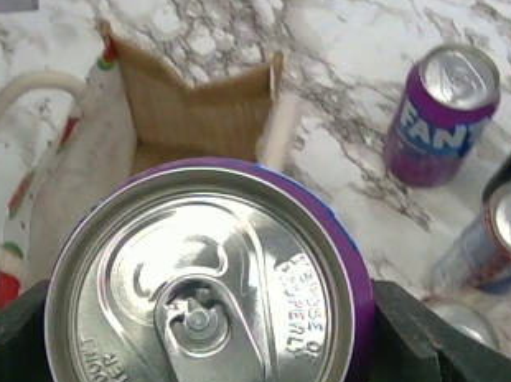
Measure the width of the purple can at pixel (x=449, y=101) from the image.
59 millimeters
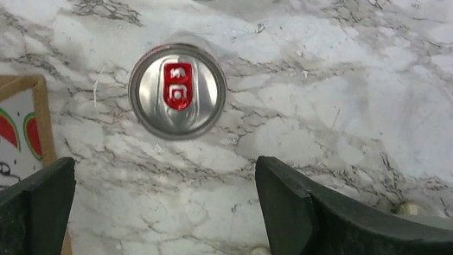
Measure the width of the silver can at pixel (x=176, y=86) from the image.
51 millimeters
